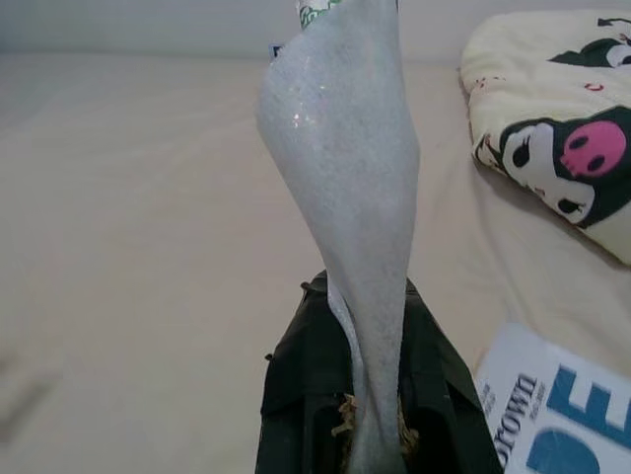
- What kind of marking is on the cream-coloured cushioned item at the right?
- It has a printed cartoon character with a white face and a black hood bearing a pink skull.
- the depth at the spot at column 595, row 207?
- The estimated depth of the spot at column 595, row 207 from the camera is 305 mm.
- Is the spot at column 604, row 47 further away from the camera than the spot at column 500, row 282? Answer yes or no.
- yes
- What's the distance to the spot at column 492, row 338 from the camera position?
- The spot at column 492, row 338 sits 270 mm from the camera.
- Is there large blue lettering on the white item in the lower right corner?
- Yes, the white item in the lower right corner has large blue letters on it.
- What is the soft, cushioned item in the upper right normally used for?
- Resting your head on
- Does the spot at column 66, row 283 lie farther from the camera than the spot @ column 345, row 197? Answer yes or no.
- yes
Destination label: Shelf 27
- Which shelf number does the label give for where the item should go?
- The label says the item should go on shelf 27.
